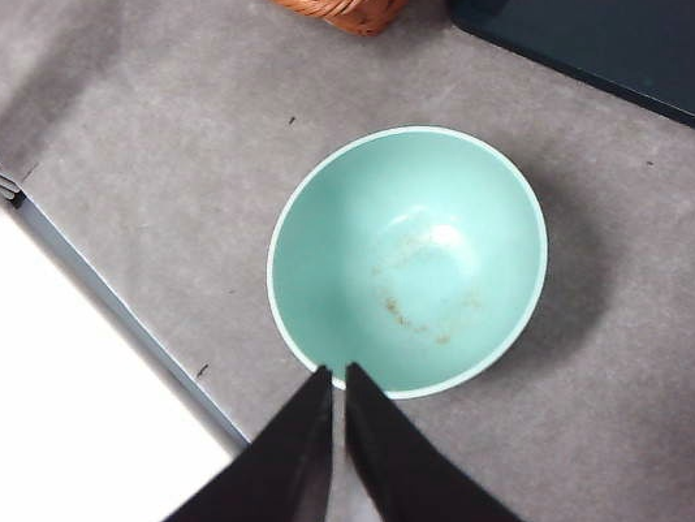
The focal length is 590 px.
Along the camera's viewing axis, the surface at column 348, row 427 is 0.111 meters out.
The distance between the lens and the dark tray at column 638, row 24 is 0.296 meters.
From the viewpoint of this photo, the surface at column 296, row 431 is 0.093 meters away.
